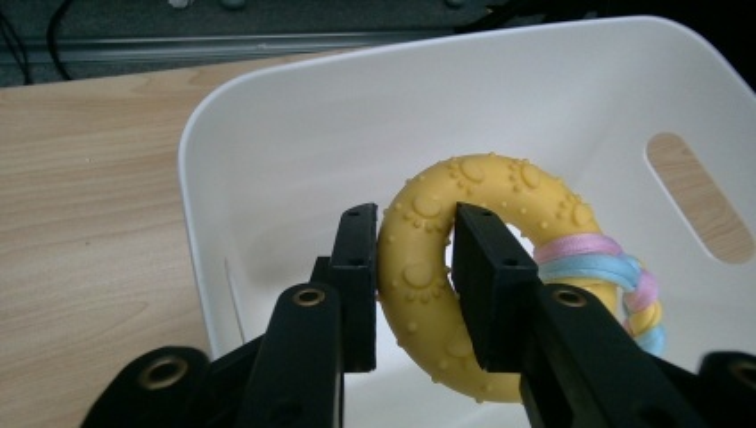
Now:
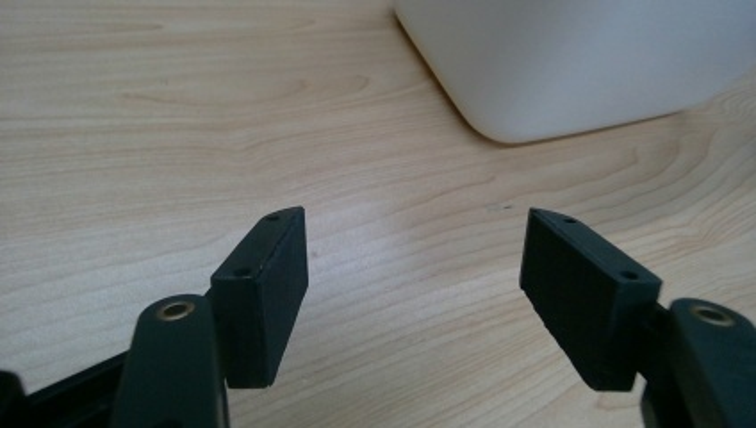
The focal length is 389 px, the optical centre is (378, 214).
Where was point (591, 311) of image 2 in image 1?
on the gripper
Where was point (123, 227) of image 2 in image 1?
out of view
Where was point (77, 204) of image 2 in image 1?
out of view
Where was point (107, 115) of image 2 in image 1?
out of view
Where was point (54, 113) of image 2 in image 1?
out of view
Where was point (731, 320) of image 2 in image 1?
on the gripper
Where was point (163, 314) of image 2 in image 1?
on the gripper
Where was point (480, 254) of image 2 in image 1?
out of view
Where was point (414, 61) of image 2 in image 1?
hidden
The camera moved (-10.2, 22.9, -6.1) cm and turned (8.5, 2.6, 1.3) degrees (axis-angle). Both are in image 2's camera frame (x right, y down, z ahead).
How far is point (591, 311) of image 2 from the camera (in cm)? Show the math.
In image 1: it moves with the camera, so can't triangulate
Estimated depth ≈ 7.6 cm
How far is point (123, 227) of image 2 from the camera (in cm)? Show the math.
In image 1: out of view, so can't triangulate
Estimated depth ≈ 16.8 cm
